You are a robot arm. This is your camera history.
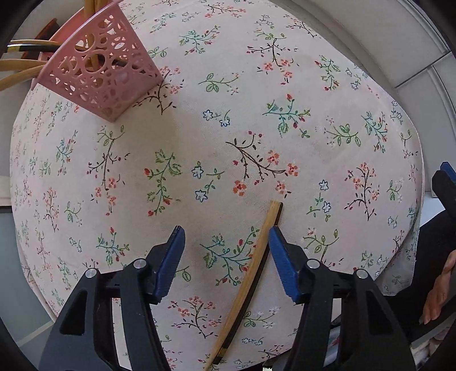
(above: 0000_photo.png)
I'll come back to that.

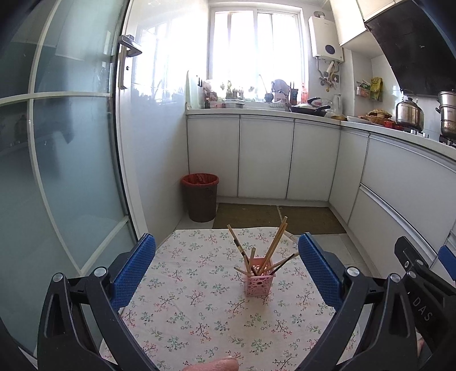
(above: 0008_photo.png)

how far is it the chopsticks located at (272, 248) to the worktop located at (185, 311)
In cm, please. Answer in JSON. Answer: {"answer_cm": 29.6}
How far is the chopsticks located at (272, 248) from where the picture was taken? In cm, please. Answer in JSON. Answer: {"answer_cm": 43.6}
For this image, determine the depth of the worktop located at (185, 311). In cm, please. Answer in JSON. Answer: {"answer_cm": 37.8}
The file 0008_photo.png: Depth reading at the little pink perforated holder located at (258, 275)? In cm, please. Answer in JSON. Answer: {"answer_cm": 43.5}
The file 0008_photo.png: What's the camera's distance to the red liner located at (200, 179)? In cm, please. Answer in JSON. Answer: {"answer_cm": 133.4}
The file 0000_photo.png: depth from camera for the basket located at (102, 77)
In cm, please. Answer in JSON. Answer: {"answer_cm": 8.5}
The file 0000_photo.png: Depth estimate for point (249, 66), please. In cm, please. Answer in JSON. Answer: {"answer_cm": 13.6}
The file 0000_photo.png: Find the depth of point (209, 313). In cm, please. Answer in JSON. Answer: {"answer_cm": 13.0}
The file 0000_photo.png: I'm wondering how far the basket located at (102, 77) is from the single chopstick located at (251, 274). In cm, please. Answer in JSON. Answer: {"answer_cm": 19.2}
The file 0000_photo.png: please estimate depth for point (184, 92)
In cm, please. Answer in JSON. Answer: {"answer_cm": 13.6}
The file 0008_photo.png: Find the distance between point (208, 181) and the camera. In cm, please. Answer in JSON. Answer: {"answer_cm": 133.0}
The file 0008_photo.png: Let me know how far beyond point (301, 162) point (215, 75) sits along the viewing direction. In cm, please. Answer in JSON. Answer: {"answer_cm": 38.4}
